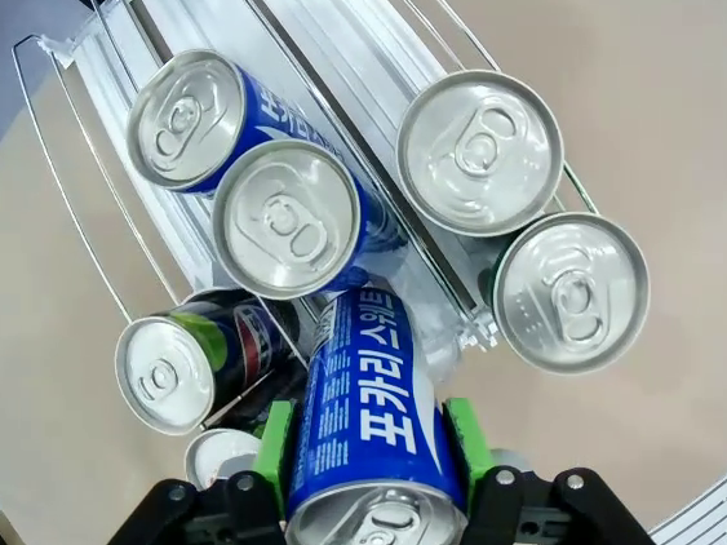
Input: What's the range from the camera to the blue-and-white Pocari Sweat can near (360, 404)? A rough figure will do. Don't use digits.
Output: twelve centimetres
Input: At what distance from the camera does the surface at (654, 190) appear? A rough figure will do. Don't use digits.
Output: twenty-five centimetres
Input: Tell me whether the surface at (478, 360) is closer to the camera than the surface at (521, 227). Reply YES or NO.
Output: NO
Input: Out of the surface at (323, 273) and the surface at (440, 496), which one is the farther away?
Output: the surface at (323, 273)
Input: If I'm looking through this camera, how far away is the surface at (616, 293)? A rough figure will do. Don't use digits.
Output: thirteen centimetres
